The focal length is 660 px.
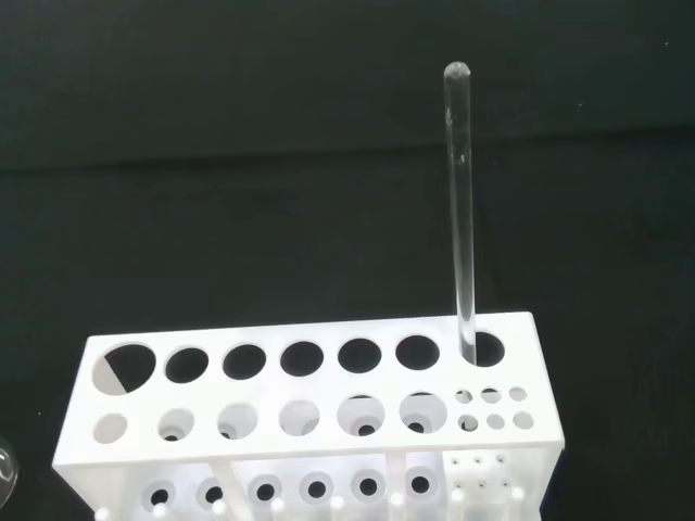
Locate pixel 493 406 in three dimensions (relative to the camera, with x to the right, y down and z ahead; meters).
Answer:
(0.065, 0.066, 0.301)

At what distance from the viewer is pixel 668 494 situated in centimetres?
35.4

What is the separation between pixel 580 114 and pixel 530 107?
4.1 cm

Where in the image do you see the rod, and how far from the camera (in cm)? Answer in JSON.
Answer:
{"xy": [463, 217], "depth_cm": 25.1}

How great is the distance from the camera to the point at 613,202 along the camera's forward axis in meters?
0.494

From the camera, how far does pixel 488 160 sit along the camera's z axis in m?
0.532

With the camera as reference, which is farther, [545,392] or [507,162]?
[507,162]

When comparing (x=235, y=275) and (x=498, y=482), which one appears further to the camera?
(x=235, y=275)

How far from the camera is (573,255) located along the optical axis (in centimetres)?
46.3

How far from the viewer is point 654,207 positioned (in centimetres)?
48.8

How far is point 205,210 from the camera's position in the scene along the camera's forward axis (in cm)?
51.5

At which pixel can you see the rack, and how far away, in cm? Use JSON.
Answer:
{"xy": [315, 424], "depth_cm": 31.2}

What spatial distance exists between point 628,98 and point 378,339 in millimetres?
376

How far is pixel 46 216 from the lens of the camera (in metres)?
0.521

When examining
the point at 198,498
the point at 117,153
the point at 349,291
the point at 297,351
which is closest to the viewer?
the point at 297,351

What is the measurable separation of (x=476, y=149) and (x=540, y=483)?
11.59 inches

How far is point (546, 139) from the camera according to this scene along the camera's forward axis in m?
0.544

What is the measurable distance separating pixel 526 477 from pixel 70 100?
516mm

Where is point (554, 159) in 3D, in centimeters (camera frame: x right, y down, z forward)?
(16.1, -8.1, 52.8)
